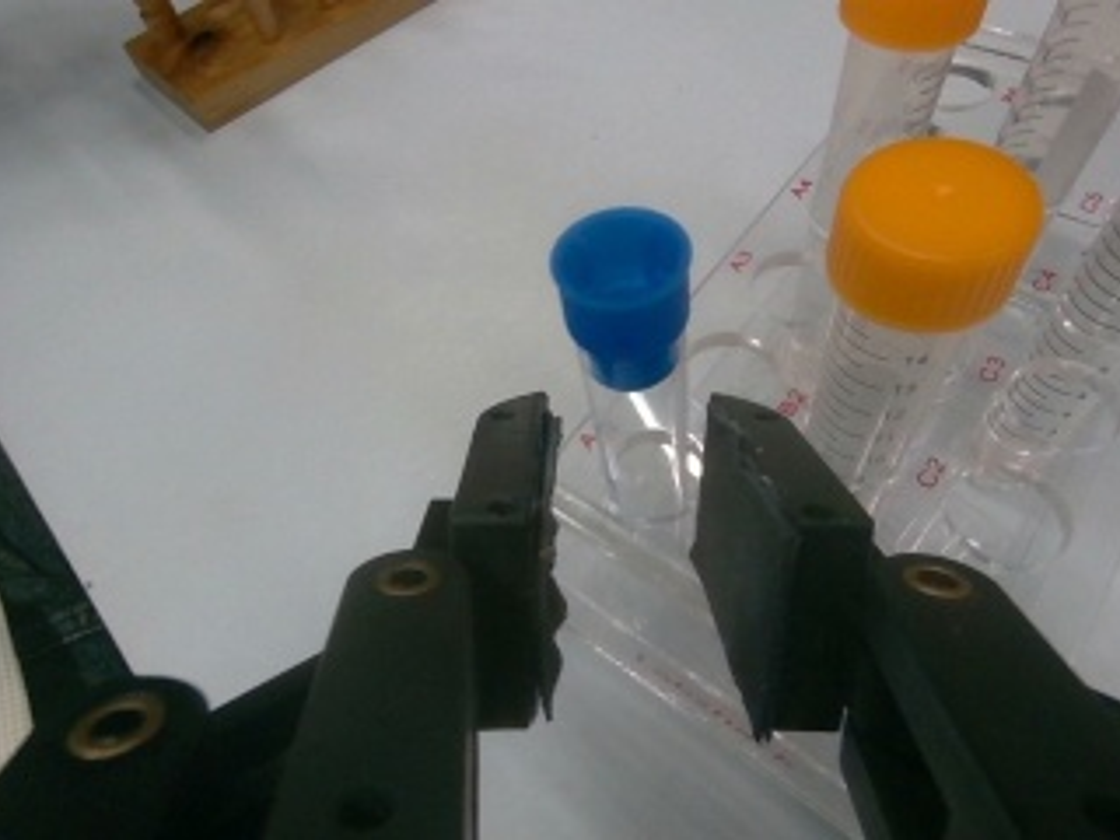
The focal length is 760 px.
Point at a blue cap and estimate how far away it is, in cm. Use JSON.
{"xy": [621, 253], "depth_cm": 7.4}
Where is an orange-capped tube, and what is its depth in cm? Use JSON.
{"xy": [936, 229], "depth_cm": 7.8}
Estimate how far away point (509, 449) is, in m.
0.09
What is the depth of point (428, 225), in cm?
26.5
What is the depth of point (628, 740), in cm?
16.7
